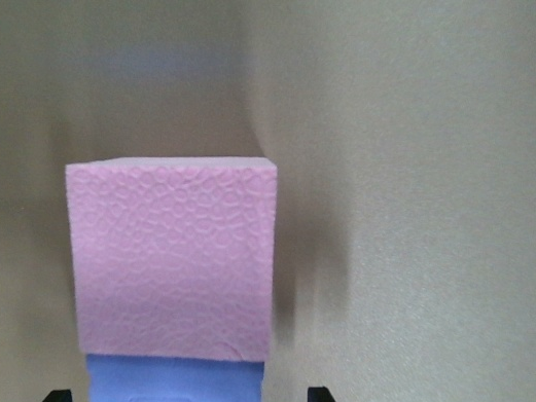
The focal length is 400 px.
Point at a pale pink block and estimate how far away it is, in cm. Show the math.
Pixel: (172, 233)
Edges: (73, 259), (272, 259)
Size in pixels = 272 - 73 = 199 px
Physical size: about 6.0 cm
Depth = focal length * physical size / size in pixels = 400 * 6.0 / 199 = 12.1 cm
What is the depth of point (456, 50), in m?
0.148
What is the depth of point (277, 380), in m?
0.191
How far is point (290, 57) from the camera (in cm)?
15.7
